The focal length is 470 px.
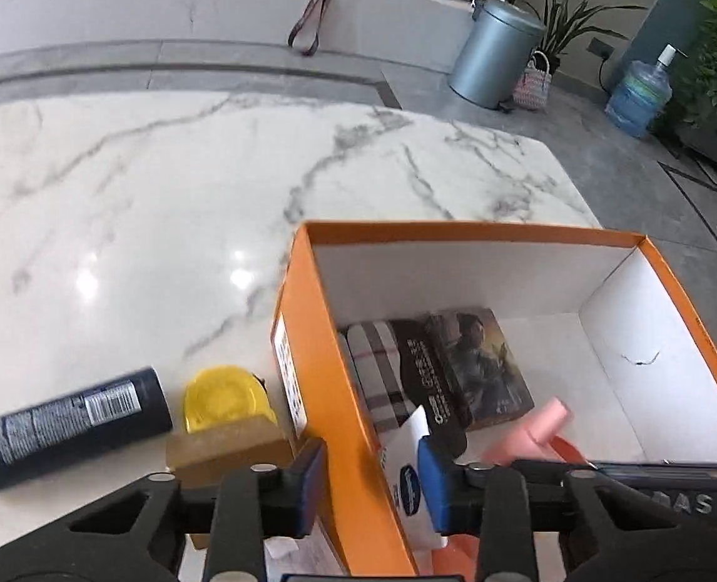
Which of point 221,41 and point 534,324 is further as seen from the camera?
point 221,41

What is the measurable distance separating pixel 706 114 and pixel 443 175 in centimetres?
255.7

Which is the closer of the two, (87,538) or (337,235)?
(87,538)

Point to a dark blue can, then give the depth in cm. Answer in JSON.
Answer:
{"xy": [64, 429], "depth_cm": 21.2}

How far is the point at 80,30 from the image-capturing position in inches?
48.64

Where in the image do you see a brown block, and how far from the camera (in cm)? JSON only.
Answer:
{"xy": [230, 451], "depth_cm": 19.2}

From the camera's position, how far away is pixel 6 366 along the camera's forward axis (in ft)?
0.81

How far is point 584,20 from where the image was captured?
1.63 meters

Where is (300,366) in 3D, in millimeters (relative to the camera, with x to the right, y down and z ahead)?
(-30, 39, 240)

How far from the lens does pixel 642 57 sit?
1977mm

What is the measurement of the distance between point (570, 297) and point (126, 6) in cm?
162.9

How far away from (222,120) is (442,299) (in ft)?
1.02

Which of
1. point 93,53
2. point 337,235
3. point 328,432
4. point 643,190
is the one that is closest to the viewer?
point 328,432

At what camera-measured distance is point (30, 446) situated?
0.653 ft

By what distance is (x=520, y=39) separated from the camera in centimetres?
142.2

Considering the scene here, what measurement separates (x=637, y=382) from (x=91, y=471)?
0.42 metres

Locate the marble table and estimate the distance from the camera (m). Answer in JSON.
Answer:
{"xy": [121, 201], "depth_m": 0.360}

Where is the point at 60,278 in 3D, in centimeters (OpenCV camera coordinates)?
(-22.3, -1.5, 30.0)

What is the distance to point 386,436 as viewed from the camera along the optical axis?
0.27 metres

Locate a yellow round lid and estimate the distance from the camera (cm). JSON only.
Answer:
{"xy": [227, 398], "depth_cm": 26.2}

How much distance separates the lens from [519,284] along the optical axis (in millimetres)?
345
